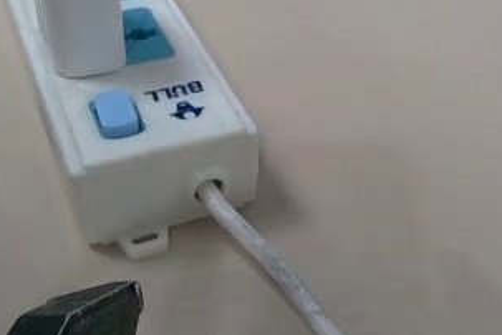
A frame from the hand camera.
Question: To grasp the blue switch at 116,113, what opening width is needed?
Answer: 1.0 centimeters.

Question: depth from camera for the blue switch at 116,113
[A] 16.6 centimeters
[B] 9.3 centimeters
Answer: [A]

